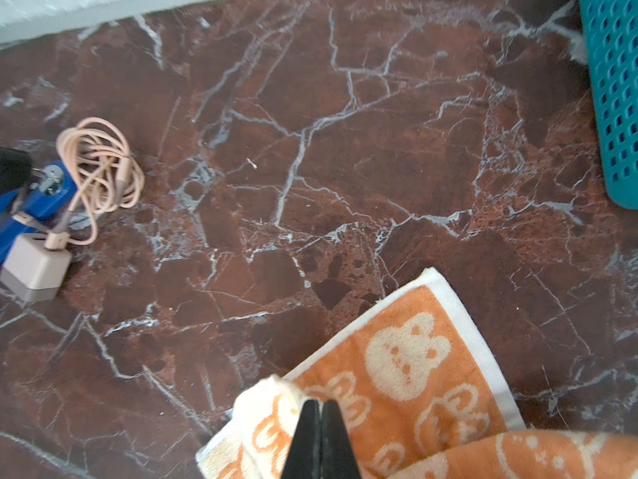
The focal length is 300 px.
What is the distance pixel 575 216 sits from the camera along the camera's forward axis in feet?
0.730

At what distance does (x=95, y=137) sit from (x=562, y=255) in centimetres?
40.4

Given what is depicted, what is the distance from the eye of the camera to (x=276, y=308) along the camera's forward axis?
0.254 m

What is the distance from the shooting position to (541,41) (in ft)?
0.787

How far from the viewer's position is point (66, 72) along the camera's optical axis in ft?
1.045

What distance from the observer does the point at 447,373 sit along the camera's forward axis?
0.223m

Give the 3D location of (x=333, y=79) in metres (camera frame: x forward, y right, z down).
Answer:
(0.267, 0.013, -0.131)

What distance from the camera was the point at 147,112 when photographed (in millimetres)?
296

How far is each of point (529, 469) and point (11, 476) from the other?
0.440m

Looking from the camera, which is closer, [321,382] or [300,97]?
[321,382]

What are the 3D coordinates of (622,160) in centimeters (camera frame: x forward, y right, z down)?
(19.3, 19.7, -4.8)

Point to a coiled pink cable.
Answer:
(102, 183)

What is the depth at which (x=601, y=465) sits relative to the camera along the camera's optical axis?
0.546 ft

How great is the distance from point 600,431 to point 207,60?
1.397 feet

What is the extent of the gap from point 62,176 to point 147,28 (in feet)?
0.526

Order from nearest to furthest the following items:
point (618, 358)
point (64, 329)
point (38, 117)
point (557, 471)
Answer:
point (557, 471), point (618, 358), point (64, 329), point (38, 117)

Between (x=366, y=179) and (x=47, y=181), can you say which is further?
(x=47, y=181)

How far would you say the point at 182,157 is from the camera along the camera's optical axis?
28.5 centimetres
